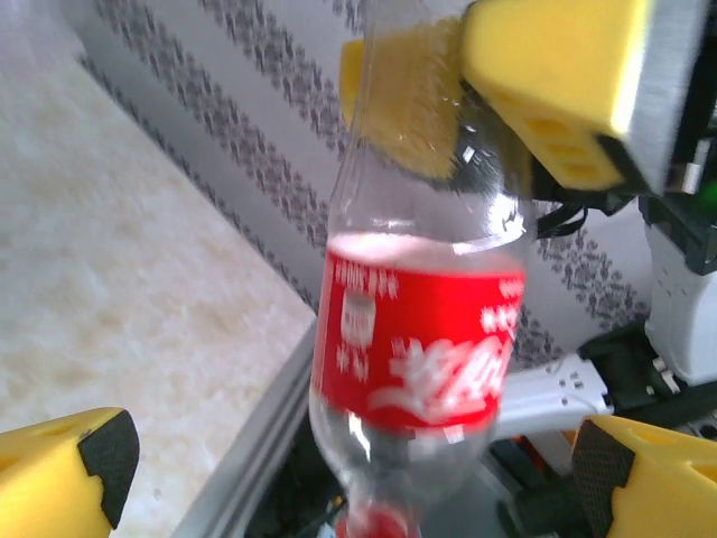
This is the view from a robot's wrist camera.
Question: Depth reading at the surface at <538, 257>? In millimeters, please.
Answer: Its depth is about 644 mm.

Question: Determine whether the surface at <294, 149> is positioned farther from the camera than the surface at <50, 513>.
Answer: yes

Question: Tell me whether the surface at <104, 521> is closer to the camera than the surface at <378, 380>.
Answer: yes

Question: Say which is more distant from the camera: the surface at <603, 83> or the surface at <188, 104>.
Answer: It's the surface at <188, 104>.

